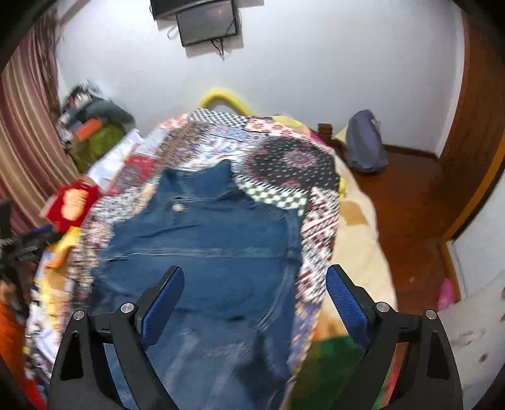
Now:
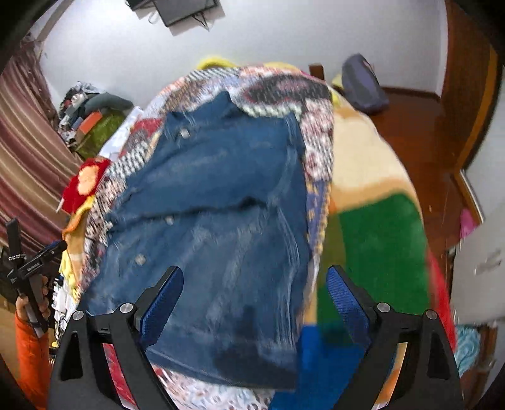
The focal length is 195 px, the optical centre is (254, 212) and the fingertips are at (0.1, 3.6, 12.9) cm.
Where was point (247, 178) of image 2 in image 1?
[239, 291]
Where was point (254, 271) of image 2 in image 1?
[239, 388]
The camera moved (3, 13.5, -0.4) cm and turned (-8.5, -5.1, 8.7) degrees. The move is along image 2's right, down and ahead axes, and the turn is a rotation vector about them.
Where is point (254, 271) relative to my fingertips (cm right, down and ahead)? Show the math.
Same point in image 1: (239, 388)
Lens distortion: too large to triangulate
Estimated depth ≈ 21.0 cm
Right of the camera ≈ 0.0 cm
Down from the camera ≈ 6.6 cm
Offset = (right, down, depth) − fingertips = (0.0, 6.6, 21.0) − (0.1, 3.6, 12.9) = (-0.1, 3.0, 8.1) cm
Would closing now pinch that exact spot? no
